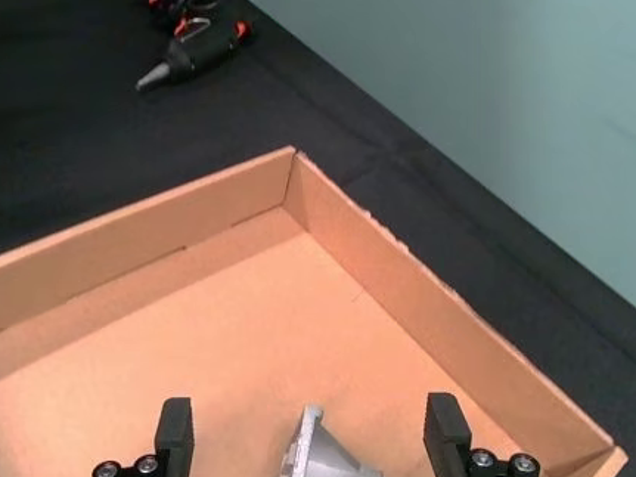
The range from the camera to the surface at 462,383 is 280 millimetres.
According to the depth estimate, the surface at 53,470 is 211 millimetres from the camera.
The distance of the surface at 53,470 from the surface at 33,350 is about 52 millimetres.
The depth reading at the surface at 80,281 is 256 millimetres.
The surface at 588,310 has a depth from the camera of 335 millimetres.
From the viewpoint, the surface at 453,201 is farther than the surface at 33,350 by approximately 133 millimetres.
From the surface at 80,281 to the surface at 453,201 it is 228 millimetres.
